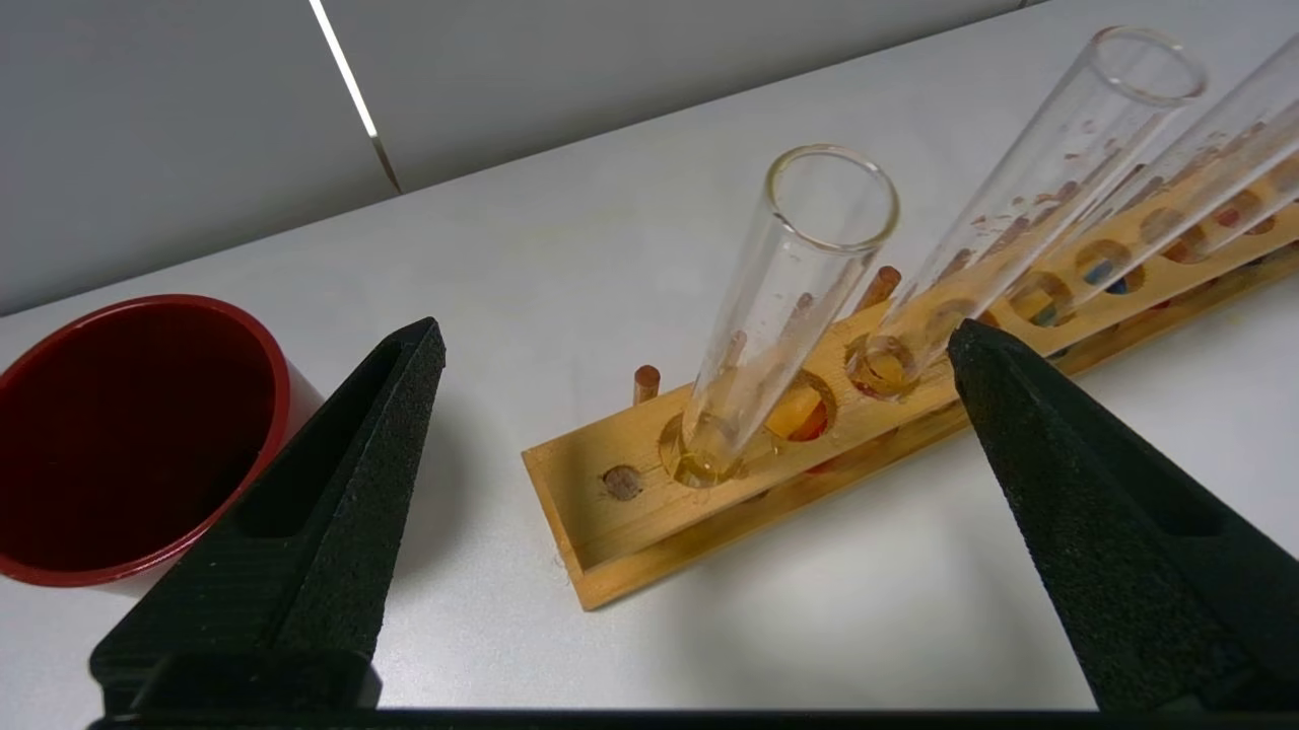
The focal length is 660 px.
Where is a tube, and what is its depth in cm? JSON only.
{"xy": [1134, 77], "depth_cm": 10.5}
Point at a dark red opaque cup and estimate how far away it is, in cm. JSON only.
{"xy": [155, 398], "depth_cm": 21.2}
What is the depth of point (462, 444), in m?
0.27
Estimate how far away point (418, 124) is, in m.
0.31
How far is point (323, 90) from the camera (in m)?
0.27
